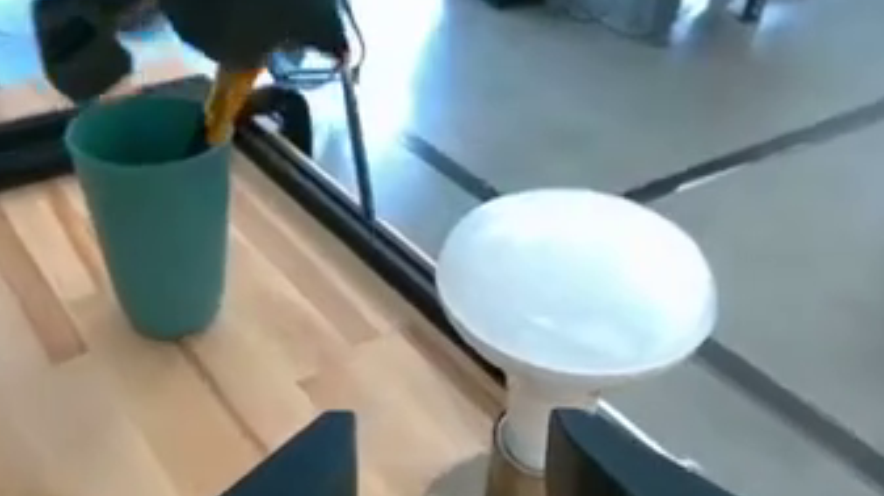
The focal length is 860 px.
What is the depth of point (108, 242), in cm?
46.3
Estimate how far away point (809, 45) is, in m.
3.330
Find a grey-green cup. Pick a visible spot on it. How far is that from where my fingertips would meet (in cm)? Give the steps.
Where the fingertips would meet: pixel (470, 454), depth ~ 10.9 cm
Grey-green cup: pixel (158, 187), depth ~ 43.2 cm
Forward = object depth - fingertip depth = 43.2 - 10.9 = 32.3 cm
Right of the fingertips ~ -12.6 cm
Down from the fingertips ~ -8.0 cm
Total distance = sqrt(forward**2 + right**2 + down**2) = sqrt(32.3**2 + (-12.6)**2 + (-8.0)**2) = 35.6 cm
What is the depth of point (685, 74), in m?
3.080
